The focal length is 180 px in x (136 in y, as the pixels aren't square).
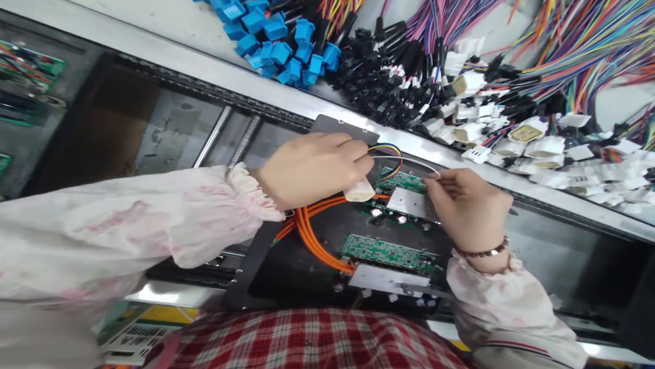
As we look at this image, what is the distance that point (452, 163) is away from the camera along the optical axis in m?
0.263

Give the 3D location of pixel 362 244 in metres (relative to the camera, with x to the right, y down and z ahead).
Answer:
(0.051, 0.115, 0.256)

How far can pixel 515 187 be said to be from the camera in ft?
0.907

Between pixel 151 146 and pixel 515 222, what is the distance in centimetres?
77.9

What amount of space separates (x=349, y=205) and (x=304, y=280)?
0.458 feet

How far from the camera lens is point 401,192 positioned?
226 mm

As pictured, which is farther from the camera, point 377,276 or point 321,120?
point 377,276

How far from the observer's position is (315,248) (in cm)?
22.5

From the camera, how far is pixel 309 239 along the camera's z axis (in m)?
0.223

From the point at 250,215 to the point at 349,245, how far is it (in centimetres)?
15.8

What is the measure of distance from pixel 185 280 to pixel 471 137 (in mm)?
432

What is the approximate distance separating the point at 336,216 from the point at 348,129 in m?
0.144

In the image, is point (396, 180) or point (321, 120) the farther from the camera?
point (396, 180)

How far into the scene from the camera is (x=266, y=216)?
154 millimetres

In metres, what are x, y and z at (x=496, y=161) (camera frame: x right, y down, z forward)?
(0.254, -0.046, 0.256)

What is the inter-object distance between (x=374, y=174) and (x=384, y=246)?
0.139 m

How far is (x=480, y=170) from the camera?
27.0 cm

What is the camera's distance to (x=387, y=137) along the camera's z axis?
259 millimetres

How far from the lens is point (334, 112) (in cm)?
24.5

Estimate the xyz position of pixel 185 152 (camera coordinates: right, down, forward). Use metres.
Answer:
(-0.237, -0.070, 0.338)
